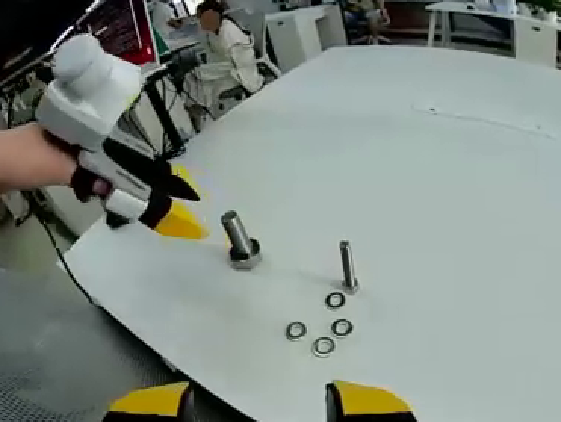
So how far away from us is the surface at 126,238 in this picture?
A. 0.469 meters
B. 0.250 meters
A
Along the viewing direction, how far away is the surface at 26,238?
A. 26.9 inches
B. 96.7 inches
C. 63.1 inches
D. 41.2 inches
B
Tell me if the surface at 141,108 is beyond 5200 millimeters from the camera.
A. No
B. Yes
A
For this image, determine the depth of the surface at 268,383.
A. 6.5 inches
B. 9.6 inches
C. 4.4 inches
B
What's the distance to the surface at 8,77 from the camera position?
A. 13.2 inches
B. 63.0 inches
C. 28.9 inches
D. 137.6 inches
D
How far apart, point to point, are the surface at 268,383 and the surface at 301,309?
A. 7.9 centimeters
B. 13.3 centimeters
A
